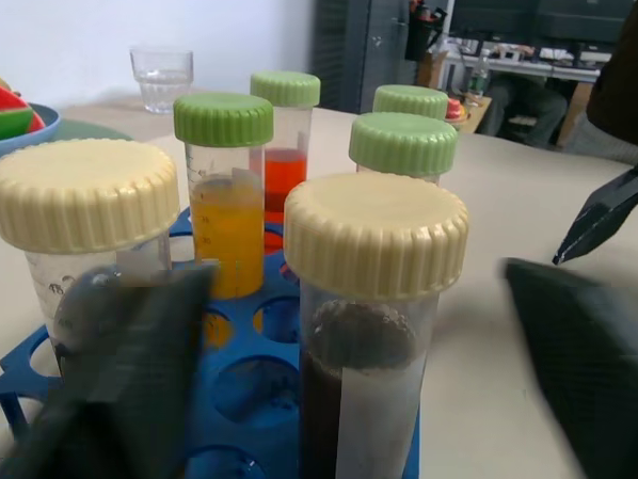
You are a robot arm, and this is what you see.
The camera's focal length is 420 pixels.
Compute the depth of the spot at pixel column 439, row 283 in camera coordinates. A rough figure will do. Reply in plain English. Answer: The range from the camera to the spot at pixel column 439, row 283 is 8 centimeters.
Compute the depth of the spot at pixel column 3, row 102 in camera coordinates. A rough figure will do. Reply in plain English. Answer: The range from the camera to the spot at pixel column 3, row 102 is 40 centimeters.
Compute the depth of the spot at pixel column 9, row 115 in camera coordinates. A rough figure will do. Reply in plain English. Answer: The range from the camera to the spot at pixel column 9, row 115 is 37 centimeters.
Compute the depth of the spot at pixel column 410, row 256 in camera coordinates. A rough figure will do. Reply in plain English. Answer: The range from the camera to the spot at pixel column 410, row 256 is 7 centimeters.
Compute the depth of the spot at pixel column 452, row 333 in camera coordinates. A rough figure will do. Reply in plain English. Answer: The range from the camera to the spot at pixel column 452, row 333 is 23 centimeters.
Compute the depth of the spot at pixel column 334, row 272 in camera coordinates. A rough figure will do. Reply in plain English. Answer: The range from the camera to the spot at pixel column 334, row 272 is 8 centimeters.
